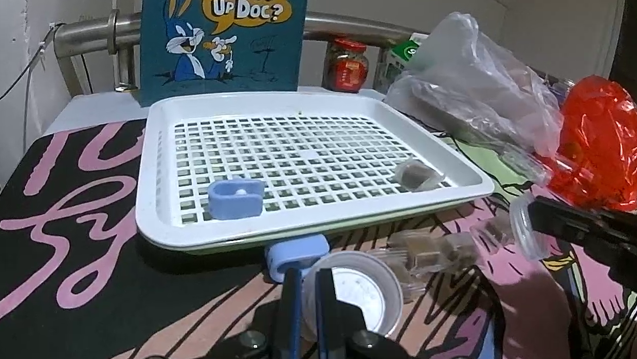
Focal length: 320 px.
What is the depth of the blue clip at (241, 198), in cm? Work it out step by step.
True size: about 3.8 cm
Edge pixels: (208, 198), (262, 198)
Apparent size = 262 - 208 = 54 px
Depth = focal length * true size / apparent size = 320 * 3.8 / 54 = 22.5 cm
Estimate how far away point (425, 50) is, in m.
0.482
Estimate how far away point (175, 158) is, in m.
0.281
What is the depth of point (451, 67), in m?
0.447
